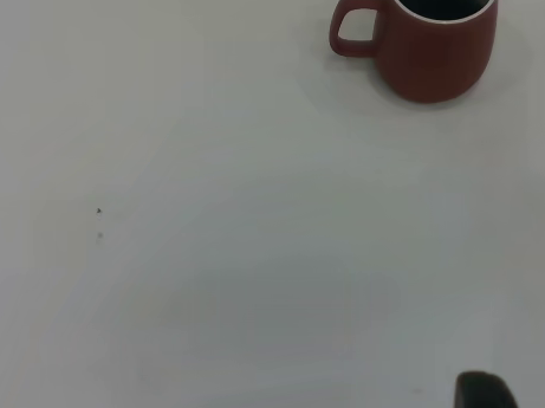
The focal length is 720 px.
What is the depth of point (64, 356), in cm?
48.0
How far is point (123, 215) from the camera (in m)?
0.526
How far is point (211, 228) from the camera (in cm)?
52.1
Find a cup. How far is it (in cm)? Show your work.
Position in the image: (434, 38)
Edge pixels: (329, 34), (494, 34)
Apparent span = 494 - 329 = 165 px
Real span ~ 12.4 cm
Depth = focal length * real span / apparent span = 720 * 12.4 / 165 = 54.1 cm
